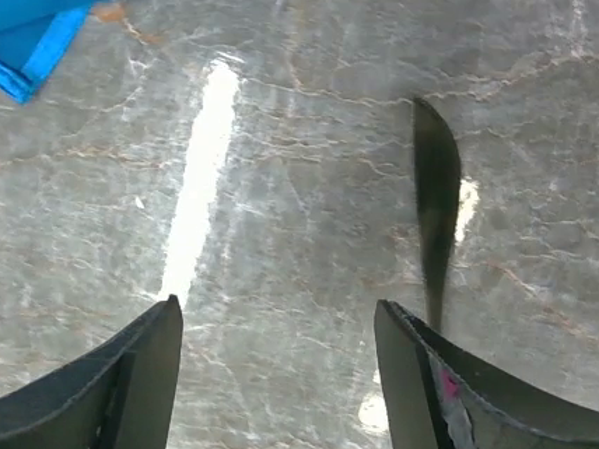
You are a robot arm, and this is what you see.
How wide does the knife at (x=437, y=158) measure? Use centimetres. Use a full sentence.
The real width of the knife at (x=437, y=158) is roughly 1.3 cm.
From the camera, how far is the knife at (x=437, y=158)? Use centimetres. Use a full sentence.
The knife at (x=437, y=158) lies at roughly 18.2 cm from the camera.
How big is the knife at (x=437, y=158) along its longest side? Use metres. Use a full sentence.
A ruler laid along the knife at (x=437, y=158) would read about 0.067 m.
